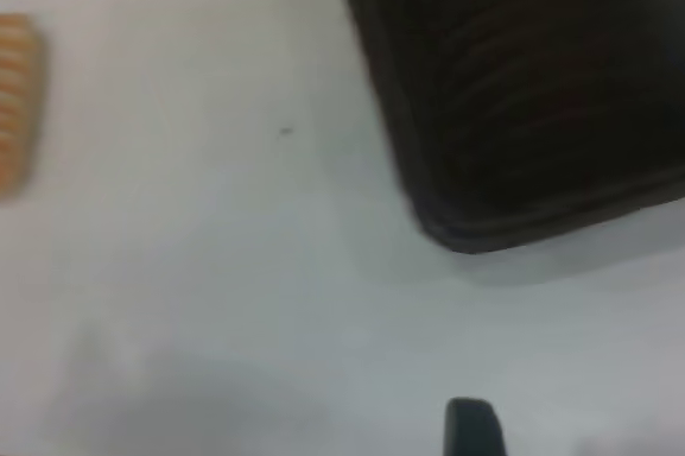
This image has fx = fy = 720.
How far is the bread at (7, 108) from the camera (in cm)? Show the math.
Real size ≈ 14.1 cm
Edge pixels: (7, 14), (7, 194)
Apparent size = 194 - 14 = 180 px
Distance = focal length * real size / apparent size = 720 * 14.1 / 180 = 56.4 cm
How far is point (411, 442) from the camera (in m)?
0.429
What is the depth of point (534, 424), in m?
0.411
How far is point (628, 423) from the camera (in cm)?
39.7
